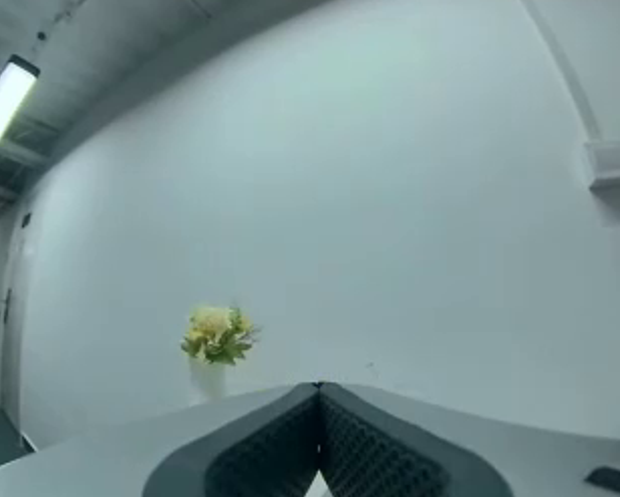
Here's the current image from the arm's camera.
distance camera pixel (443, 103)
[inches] 25.9 inches
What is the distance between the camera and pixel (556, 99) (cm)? 52.6 centimetres
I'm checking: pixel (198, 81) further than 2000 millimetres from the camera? no
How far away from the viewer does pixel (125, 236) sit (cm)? 120.9 centimetres
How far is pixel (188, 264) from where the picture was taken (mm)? 959 millimetres
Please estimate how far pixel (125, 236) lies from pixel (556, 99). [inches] 60.9 inches
